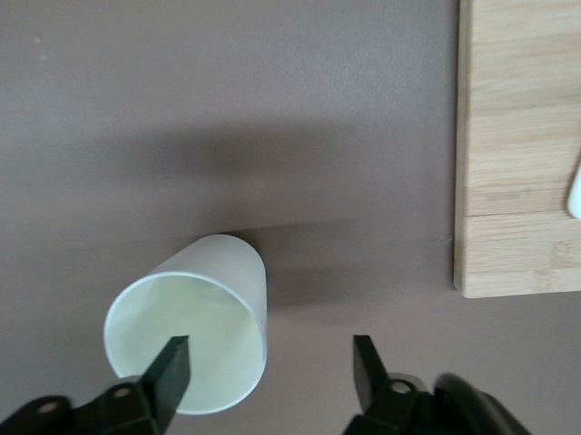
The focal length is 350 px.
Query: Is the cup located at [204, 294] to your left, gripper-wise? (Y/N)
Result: Y
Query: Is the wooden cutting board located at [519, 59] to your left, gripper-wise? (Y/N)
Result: N
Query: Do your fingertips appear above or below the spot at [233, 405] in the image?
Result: The fingertips appear above the spot at [233, 405] in the image.
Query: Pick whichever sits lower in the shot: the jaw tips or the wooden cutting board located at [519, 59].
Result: The jaw tips are lower in the shot.
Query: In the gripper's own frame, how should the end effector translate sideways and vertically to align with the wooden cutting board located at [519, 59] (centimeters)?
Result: To center the wooden cutting board located at [519, 59] on the tool axis, the gripper moves 12.9 centimeters to the right and 14.0 centimeters up.
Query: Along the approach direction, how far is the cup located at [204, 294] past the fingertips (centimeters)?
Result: The approach-axis offset between the TCP and the cup located at [204, 294] is 7.1 centimeters.
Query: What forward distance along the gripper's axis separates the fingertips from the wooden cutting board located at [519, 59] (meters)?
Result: Ignoring sideways offset, the wooden cutting board located at [519, 59] is ahead of the fingertips along the gripper's axis by 0.032 meters.
